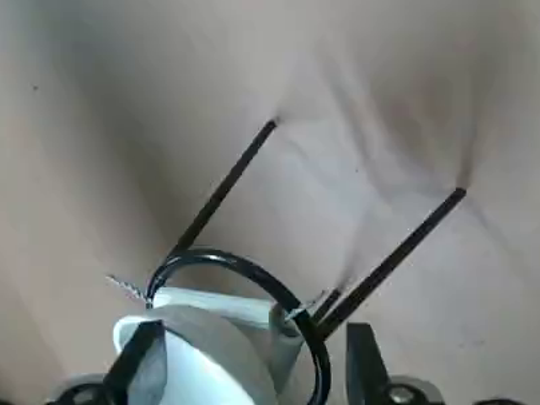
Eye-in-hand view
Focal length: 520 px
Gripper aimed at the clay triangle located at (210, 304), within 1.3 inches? Yes
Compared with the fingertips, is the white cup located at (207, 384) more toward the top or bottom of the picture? Bottom
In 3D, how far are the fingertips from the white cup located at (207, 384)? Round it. 1 inch
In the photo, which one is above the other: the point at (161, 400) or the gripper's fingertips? The gripper's fingertips
